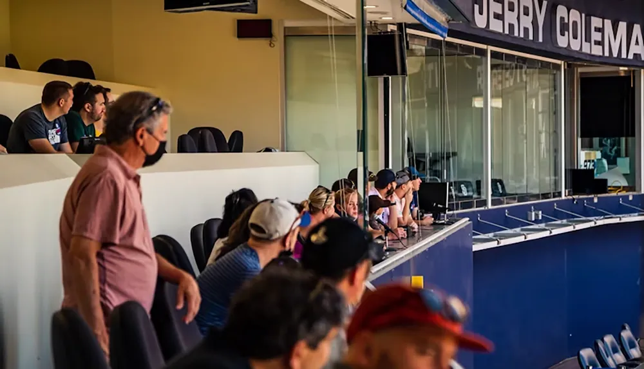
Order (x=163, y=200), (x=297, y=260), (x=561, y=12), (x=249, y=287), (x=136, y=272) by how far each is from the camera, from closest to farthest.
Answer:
(x=249, y=287) → (x=136, y=272) → (x=297, y=260) → (x=163, y=200) → (x=561, y=12)

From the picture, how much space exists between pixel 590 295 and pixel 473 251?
541 centimetres

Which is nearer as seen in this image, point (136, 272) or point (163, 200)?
point (136, 272)

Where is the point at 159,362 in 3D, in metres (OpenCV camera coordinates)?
(-0.34, 0.37, 3.46)

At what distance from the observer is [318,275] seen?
3.81 m

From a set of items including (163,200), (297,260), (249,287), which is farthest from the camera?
(163,200)

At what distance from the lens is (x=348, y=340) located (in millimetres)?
2539

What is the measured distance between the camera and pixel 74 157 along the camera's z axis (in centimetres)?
622

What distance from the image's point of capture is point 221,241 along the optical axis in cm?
615

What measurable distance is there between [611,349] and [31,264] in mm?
13406

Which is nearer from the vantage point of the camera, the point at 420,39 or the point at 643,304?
the point at 420,39

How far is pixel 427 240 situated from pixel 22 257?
4.95 m

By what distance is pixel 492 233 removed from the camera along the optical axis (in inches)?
656

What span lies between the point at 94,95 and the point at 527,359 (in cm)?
1020

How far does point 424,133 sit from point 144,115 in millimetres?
11128

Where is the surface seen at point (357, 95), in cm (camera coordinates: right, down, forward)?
(16, -40, 743)

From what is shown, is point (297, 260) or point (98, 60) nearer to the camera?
point (297, 260)

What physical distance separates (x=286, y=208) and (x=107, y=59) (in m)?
10.6

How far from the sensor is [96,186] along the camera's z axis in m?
4.16

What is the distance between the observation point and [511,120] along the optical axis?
18203 millimetres

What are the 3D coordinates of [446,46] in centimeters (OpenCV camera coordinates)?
(118, -131, 1569)

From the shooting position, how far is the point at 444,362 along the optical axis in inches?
97.0

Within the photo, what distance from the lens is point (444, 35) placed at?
12039mm
